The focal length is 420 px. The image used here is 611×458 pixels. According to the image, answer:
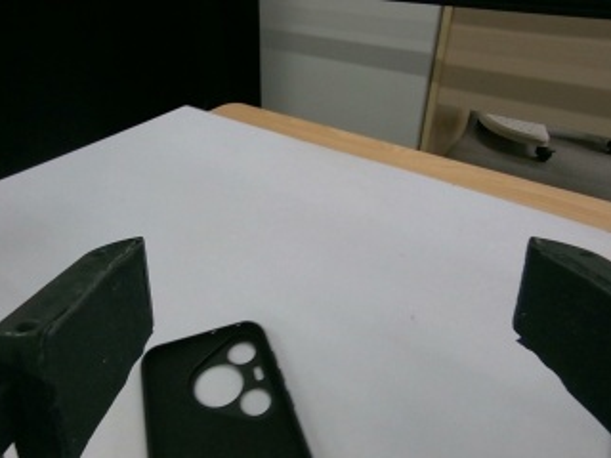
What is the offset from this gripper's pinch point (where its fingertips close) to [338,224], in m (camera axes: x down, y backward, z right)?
(-0.011, -0.268, 0.024)

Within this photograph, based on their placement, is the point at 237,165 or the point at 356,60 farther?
the point at 356,60

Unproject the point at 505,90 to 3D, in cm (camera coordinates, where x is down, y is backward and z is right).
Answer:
(-44.3, -133.6, 63.8)

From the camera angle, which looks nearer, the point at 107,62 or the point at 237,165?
the point at 237,165

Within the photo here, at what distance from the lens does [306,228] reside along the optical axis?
1.229 ft

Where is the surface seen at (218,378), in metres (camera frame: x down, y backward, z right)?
(0.091, -0.249, -0.053)

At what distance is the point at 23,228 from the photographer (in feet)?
1.215

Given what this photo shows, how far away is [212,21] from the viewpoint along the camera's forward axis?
4.572ft

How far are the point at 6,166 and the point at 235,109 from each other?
0.793 m

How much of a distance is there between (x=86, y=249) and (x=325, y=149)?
0.933ft

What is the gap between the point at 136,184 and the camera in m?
0.436

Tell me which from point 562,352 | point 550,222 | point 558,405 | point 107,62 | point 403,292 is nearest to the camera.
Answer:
point 562,352

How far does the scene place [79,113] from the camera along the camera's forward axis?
1221 millimetres

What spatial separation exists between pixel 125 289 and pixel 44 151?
1312 mm

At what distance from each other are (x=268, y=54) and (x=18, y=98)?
0.992 m

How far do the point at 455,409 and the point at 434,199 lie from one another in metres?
0.225

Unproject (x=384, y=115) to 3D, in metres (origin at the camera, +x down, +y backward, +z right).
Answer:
(-0.432, -1.584, 0.300)

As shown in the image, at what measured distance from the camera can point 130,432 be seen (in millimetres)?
222

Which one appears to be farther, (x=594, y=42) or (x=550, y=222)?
(x=594, y=42)

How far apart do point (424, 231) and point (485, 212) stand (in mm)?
71

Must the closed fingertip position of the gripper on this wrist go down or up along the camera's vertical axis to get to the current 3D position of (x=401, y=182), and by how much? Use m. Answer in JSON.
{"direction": "up", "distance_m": 0.056}

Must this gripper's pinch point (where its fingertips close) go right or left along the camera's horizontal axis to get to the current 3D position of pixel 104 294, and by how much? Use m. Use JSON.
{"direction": "left", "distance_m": 0.042}

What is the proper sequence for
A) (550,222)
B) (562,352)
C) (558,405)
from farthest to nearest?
(550,222) → (558,405) → (562,352)

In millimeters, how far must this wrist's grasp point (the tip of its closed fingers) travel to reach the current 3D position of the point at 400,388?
167

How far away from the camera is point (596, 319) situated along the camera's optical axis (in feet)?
0.241

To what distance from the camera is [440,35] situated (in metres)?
1.352

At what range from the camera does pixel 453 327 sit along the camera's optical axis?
0.283 m
